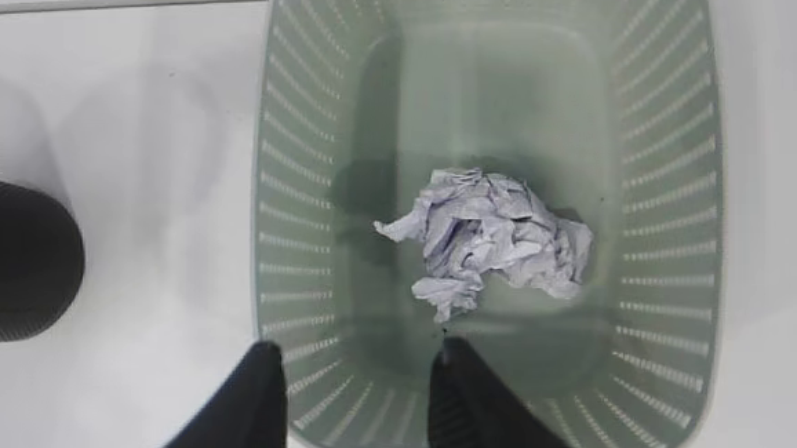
Q1. Give the along-axis distance from the fingertip plane to the green basket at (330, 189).
[A] 0.197 metres
[B] 0.108 metres
[C] 0.033 metres
[D] 0.059 metres
A1. A

Q2. Which way, and how far, should the hand shift sideways to be centered on the green basket?
A2. Left by 0.007 metres

